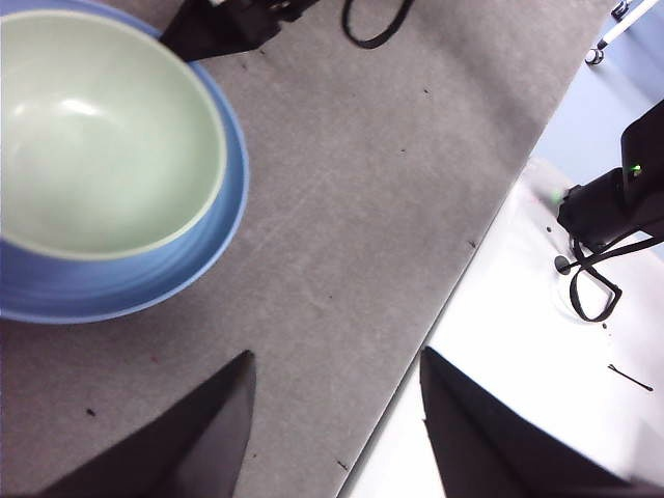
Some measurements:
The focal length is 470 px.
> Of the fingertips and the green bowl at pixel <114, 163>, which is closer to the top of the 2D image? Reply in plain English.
The green bowl at pixel <114, 163> is closer to the top edge than the fingertips.
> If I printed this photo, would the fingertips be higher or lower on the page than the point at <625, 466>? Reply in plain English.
The fingertips are higher in the photo.
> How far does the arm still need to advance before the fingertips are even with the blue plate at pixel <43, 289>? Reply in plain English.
122 mm in the pointing direction.
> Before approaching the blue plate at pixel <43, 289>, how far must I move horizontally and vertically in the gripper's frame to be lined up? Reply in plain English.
To line the gripper up with the blue plate at pixel <43, 289> in its own frame, it should move 158 mm left and 37 mm down.
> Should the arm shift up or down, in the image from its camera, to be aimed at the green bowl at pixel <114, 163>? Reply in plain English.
Shift up, then it points at the green bowl at pixel <114, 163>.
